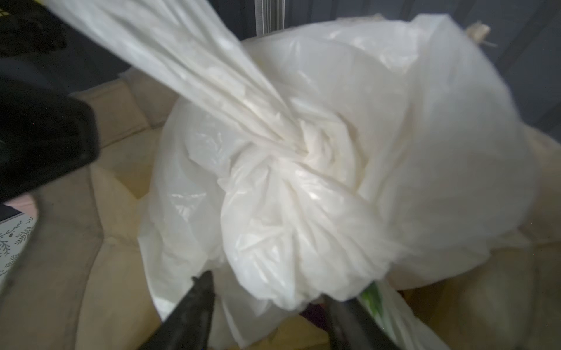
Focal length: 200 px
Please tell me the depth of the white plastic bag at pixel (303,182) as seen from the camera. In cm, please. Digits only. 6.7
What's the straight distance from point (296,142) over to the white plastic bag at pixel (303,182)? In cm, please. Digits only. 1.3
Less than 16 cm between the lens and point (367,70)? Yep.
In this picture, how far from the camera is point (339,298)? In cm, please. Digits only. 7.3
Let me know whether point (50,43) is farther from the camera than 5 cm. Yep.
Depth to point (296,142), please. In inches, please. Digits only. 2.7
